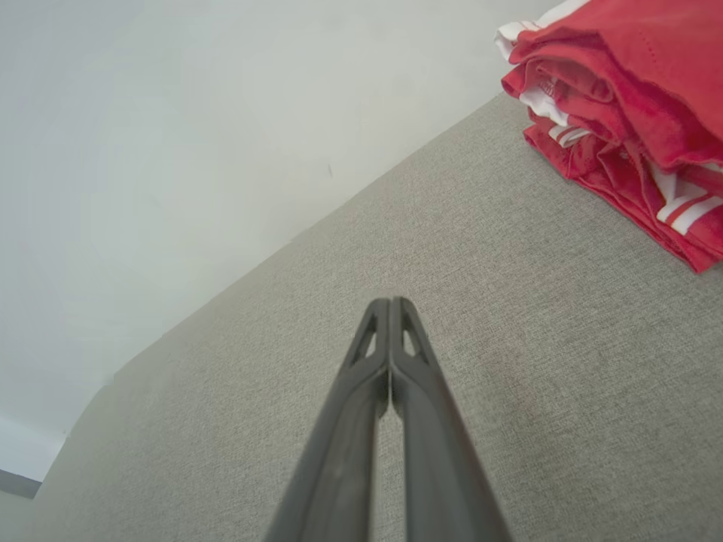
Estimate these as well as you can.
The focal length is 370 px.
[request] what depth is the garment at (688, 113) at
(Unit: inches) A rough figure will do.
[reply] 5 in
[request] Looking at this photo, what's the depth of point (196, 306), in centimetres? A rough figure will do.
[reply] 79 cm
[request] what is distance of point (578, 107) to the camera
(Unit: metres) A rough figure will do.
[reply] 0.17 m
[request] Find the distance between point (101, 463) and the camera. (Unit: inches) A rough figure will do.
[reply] 16 in
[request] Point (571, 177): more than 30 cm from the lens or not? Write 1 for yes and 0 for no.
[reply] 0
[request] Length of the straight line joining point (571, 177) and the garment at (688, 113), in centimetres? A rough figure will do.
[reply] 9 cm
